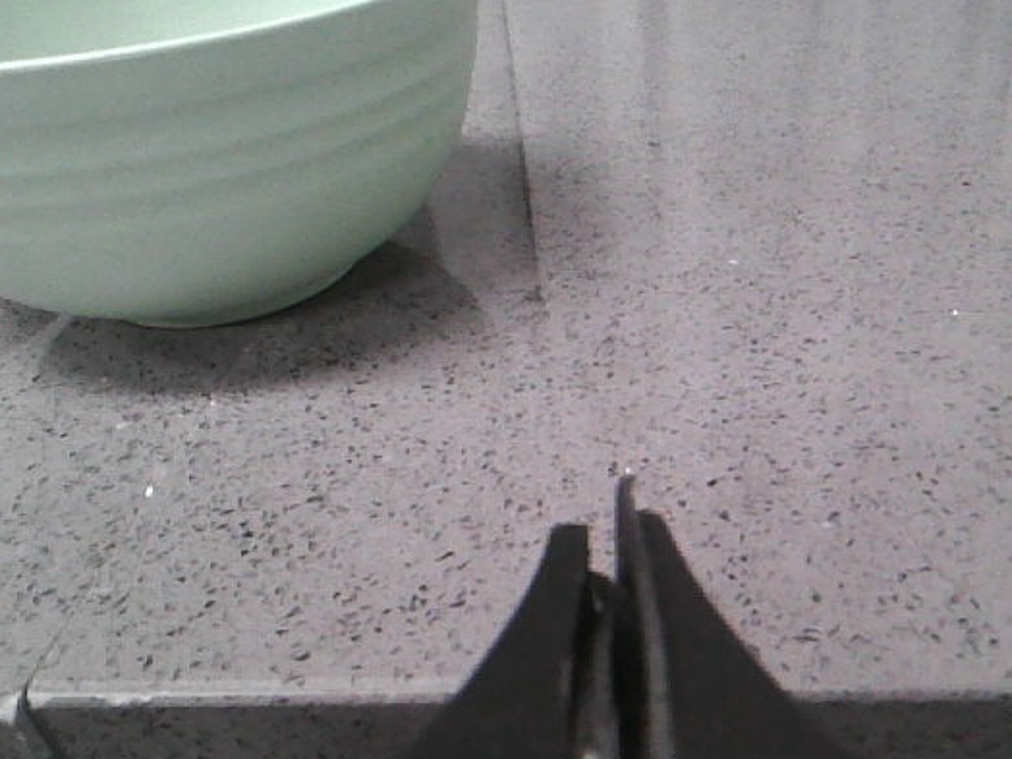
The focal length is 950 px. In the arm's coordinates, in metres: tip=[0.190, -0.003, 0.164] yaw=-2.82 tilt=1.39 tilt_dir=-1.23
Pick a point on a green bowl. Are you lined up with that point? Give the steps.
Green bowl: pixel (223, 99)
Where the gripper would land if it went straight down: below the picture
Error right in the picture ≈ -0.084 m
Error up in the picture ≈ 0.128 m
Picture right, in the arm's axes = (cos(yaw), sin(yaw)) = (cos(-2.82), sin(-2.82)) = (-0.949, -0.316)
Picture up, in the arm's axes = (-sin(yaw), cos(yaw)) = (0.316, -0.949)
Move = error right × picture right + error up × picture up = -0.084 × (-0.949, -0.316) + 0.128 × (0.316, -0.949) = (0.120, -0.095) m
New position = tip + move = (0.190, -0.003) + (0.120, -0.095) = (0.310, -0.098) m
Distance to move = √(0.120² + (-0.095)²) = 0.153 m
Lined up (within 0.02 m)? 0.153 ≥ 0.02, so no
